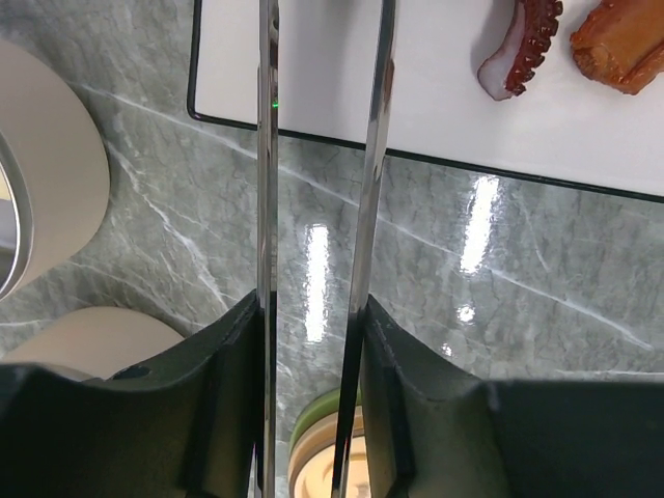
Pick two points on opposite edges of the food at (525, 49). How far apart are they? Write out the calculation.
Actual span ≈ 1.6 cm
Opposite edges: (504, 38), (543, 58)
Span in pixels = sqrt((543 - 504)^2 + (58 - 38)^2) = 44 px
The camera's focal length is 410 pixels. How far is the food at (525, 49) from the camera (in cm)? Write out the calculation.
Depth = focal length * actual span / span in pixels = 410 * 1.6 / 44 = 14.9 cm
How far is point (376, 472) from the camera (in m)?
0.085
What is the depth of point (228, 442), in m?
0.087
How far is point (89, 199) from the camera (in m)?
0.186
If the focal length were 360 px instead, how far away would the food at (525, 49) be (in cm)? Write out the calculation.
Depth = focal length * actual span / span in pixels = 360 * 1.6 / 44 = 13.1 cm
